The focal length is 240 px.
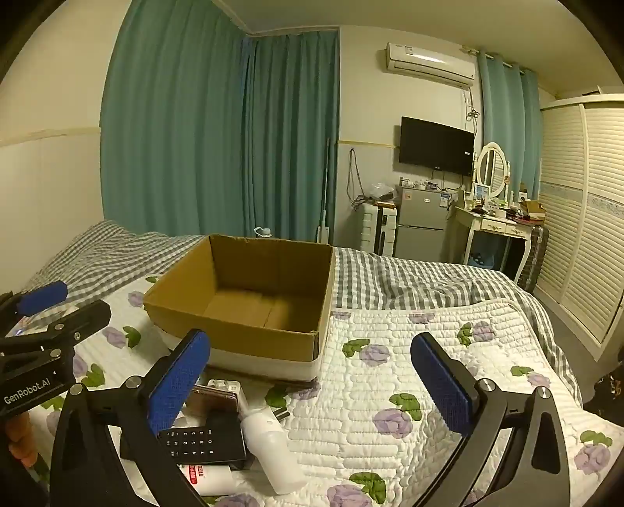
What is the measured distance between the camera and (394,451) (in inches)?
7.36

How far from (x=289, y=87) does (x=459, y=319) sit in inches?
93.61

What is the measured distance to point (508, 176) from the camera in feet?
5.268

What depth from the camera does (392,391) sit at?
0.258 m

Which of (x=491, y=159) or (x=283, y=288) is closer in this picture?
(x=283, y=288)

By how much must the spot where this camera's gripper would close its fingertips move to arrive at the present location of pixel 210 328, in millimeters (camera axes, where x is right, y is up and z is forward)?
(-106, -32, 99)

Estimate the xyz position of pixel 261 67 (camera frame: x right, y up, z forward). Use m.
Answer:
(-0.507, 1.961, 1.801)

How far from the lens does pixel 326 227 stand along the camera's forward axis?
90.39 inches

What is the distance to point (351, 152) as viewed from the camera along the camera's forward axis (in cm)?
198.5

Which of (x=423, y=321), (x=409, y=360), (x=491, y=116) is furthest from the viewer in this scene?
(x=491, y=116)

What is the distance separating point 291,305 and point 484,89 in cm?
265.3

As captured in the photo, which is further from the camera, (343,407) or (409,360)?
(409,360)

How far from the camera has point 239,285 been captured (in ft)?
1.406

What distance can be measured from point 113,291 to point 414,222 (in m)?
1.849

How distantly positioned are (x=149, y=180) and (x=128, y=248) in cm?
76.8

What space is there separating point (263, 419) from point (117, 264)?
48.0 centimetres

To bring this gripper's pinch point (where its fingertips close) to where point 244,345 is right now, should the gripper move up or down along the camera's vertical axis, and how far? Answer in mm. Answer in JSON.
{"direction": "down", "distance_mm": 50}

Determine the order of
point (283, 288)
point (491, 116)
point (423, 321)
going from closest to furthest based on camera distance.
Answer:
point (423, 321) < point (283, 288) < point (491, 116)

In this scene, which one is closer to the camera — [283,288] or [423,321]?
[423,321]

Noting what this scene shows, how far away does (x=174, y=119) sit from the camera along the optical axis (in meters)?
1.111

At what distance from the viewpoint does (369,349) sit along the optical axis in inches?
13.04

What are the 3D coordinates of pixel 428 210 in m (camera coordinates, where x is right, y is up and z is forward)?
(0.903, 0.398, 1.681)

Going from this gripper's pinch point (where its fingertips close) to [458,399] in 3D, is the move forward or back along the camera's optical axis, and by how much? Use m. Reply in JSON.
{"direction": "back", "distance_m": 0.072}

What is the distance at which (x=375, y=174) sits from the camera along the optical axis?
6.566ft

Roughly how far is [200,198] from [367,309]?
156.9cm

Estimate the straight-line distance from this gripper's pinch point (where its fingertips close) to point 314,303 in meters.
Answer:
0.277

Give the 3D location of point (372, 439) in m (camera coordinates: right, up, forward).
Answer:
(0.065, -0.191, 0.202)
